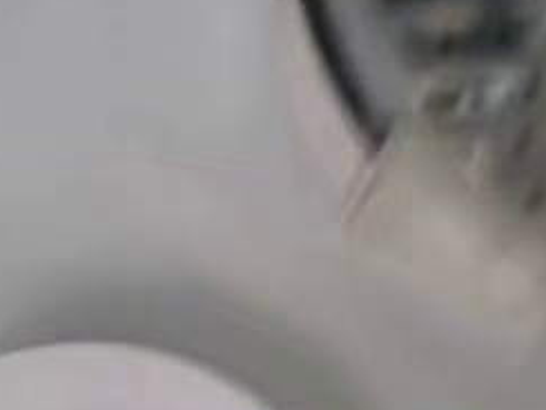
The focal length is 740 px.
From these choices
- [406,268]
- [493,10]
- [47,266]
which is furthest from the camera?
[47,266]

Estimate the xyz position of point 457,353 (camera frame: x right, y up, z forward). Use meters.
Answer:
(0.117, -0.094, 0.457)

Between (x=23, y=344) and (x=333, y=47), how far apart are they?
258 mm

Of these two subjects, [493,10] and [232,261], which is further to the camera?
[232,261]

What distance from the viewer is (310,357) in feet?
1.464

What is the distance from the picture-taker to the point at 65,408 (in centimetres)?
41.7

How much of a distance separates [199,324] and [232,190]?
83 millimetres

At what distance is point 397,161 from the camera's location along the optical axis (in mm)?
249

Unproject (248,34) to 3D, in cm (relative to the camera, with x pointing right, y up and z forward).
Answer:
(-1.5, 10.0, 45.3)

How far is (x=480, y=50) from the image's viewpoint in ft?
1.022

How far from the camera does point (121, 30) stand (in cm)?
44.5

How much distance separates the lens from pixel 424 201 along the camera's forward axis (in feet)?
0.826

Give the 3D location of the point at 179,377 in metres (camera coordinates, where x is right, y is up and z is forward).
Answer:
(-0.054, -0.100, 0.415)

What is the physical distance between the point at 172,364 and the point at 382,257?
19.4cm

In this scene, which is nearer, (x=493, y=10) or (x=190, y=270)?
(x=493, y=10)

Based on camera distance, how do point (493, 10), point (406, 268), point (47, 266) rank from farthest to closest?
1. point (47, 266)
2. point (493, 10)
3. point (406, 268)

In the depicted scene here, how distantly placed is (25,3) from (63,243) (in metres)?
0.141

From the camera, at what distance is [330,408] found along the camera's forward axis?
1.462ft

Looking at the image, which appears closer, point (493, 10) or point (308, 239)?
point (493, 10)

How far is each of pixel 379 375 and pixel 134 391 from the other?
5.93 inches

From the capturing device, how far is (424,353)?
454mm

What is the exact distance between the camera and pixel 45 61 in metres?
0.440

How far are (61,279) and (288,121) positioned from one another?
166 millimetres
